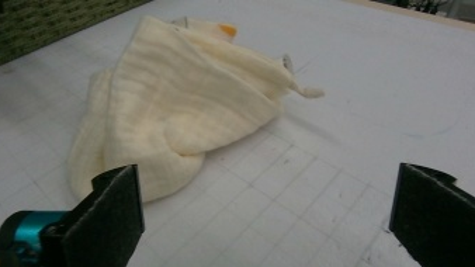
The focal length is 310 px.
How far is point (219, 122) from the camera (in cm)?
20.3
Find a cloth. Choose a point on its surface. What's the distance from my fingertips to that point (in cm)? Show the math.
Where the fingertips would meet: at (258, 186), depth ≈ 11.2 cm
Cloth: at (177, 118), depth ≈ 19.5 cm
Ahead = object depth - fingertip depth = 19.5 - 11.2 = 8.3 cm
Right of the fingertips ≈ -4.5 cm
Down from the fingertips ≈ -3.8 cm
Straight-line distance = sqrt(ahead^2 + right^2 + down^2) = sqrt(8.3^2 + (-4.5)^2 + (-3.8)^2) = 10.2 cm
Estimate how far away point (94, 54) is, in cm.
33.3
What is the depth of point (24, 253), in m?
0.070
